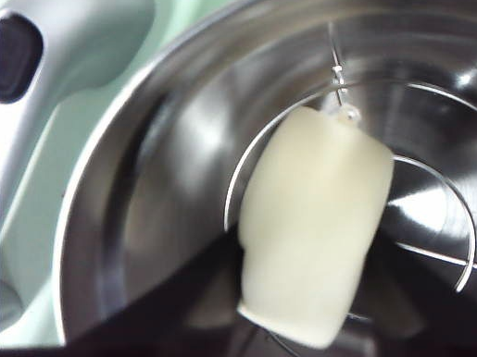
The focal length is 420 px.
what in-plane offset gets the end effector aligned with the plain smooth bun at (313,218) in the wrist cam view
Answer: 0.2 centimeters to the right, then 2.1 centimeters up
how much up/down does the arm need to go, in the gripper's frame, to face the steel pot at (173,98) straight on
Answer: 4.4 centimeters up
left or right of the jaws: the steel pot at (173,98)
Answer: left
